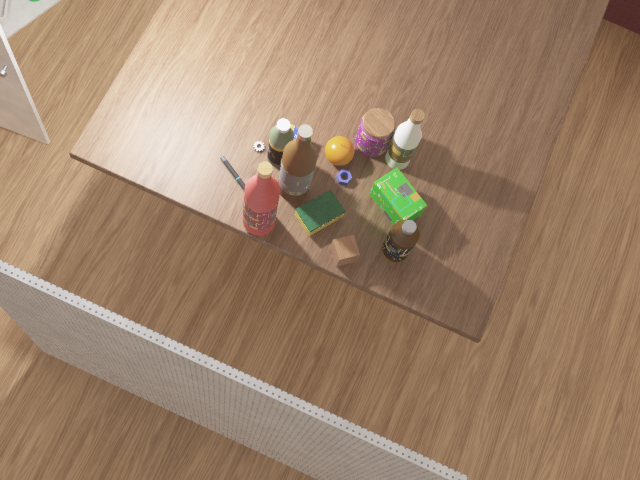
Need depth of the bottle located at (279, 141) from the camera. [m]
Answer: ~1.9 metres.
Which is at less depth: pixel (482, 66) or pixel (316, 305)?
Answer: Pixel (482, 66).
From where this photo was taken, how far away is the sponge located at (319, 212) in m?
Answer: ~2.0 metres.
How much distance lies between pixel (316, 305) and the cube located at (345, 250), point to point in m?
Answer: ~0.8 metres.
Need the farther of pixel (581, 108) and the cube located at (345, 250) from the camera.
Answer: Pixel (581, 108).
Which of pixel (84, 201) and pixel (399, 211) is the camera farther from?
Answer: Pixel (84, 201).
